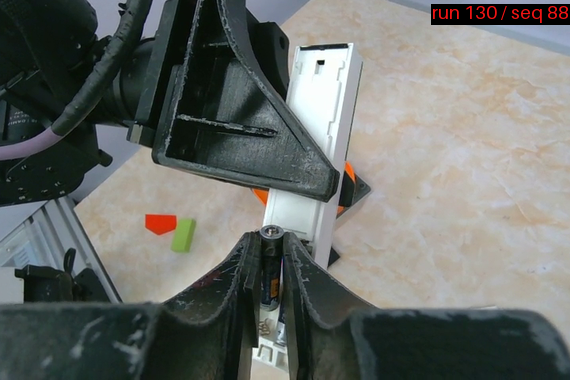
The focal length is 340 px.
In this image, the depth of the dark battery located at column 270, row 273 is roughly 14.2 cm.
